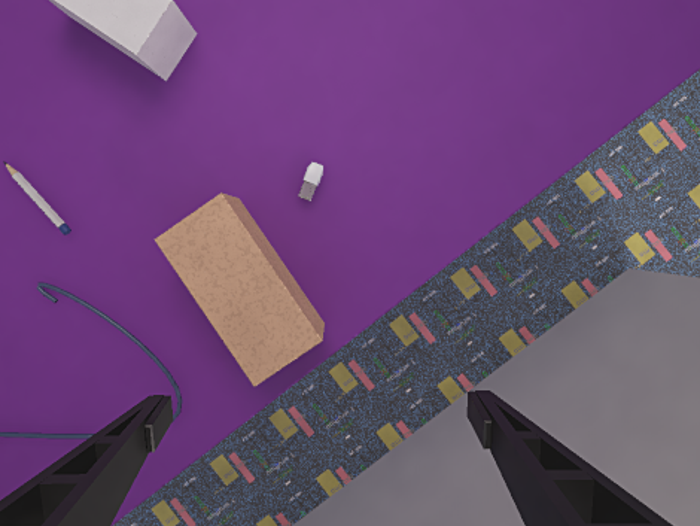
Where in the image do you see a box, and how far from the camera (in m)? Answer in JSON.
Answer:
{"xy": [242, 286], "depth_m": 0.380}

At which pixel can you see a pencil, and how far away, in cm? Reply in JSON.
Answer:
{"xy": [39, 200], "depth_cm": 43.3}

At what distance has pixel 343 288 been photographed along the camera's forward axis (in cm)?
45.4

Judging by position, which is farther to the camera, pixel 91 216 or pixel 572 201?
pixel 572 201

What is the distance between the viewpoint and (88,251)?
1.461 ft

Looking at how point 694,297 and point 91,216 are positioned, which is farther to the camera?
point 694,297

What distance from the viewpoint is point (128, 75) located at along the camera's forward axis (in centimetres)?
43.5

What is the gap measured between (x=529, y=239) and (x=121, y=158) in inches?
33.99

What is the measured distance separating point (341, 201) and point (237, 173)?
0.10 m

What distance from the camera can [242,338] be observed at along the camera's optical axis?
38.3 cm

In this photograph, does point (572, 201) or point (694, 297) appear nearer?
point (694, 297)

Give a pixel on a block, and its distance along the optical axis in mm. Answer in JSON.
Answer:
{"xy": [110, 2], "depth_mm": 364}

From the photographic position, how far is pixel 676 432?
63.3cm

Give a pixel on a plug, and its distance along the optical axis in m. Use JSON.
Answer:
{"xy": [312, 181], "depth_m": 0.432}

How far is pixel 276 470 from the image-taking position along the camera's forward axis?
1090mm

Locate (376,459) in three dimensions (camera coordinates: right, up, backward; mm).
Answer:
(53, -419, -1094)

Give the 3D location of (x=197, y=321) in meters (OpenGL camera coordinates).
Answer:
(-0.142, -0.053, -0.453)

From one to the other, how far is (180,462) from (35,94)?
1.212ft

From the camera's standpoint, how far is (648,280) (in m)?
0.98

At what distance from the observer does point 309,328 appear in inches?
15.10

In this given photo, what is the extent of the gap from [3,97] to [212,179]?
21.2 cm
